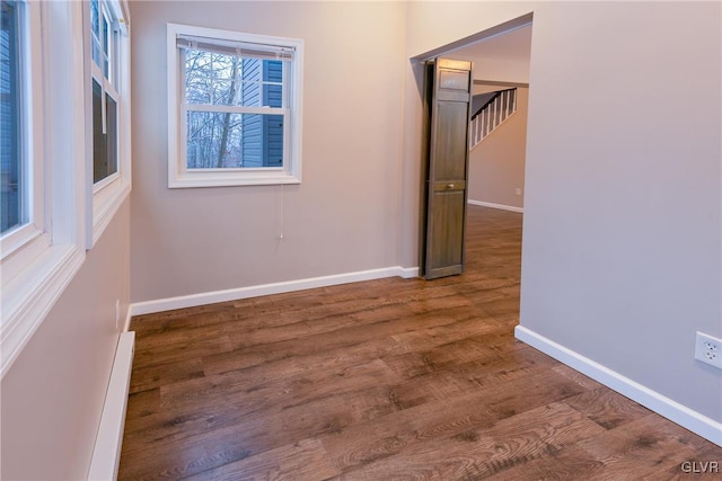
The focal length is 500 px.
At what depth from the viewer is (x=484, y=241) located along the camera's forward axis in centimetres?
643

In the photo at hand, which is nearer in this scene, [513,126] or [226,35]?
[226,35]

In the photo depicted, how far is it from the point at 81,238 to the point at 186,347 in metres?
1.73

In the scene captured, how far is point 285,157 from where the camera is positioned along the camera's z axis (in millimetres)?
3889

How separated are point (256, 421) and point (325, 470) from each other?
45 centimetres

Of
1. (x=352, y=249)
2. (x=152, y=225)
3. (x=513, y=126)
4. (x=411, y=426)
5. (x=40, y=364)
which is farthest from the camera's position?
(x=513, y=126)

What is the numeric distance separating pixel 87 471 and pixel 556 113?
2.59 metres

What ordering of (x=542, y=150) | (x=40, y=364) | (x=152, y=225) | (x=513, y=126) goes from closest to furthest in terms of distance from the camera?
(x=40, y=364) → (x=542, y=150) → (x=152, y=225) → (x=513, y=126)

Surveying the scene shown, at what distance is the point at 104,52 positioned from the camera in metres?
2.47

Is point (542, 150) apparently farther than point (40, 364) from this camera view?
Yes

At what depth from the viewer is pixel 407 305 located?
3.70 m

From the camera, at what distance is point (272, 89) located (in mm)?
3777

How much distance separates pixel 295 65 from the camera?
147 inches

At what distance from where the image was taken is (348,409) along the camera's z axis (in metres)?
2.22

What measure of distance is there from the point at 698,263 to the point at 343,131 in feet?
8.83

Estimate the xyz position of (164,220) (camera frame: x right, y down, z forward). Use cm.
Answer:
(-137, -14, 346)

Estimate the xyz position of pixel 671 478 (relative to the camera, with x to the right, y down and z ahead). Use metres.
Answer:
(1.11, 0.85, 1.78)

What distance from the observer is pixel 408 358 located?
276 centimetres

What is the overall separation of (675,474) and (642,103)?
153 cm

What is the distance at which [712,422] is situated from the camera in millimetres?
2016

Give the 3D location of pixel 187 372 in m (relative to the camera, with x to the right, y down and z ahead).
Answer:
(-0.89, 0.68, 2.55)

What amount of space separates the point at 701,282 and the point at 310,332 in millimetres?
2070
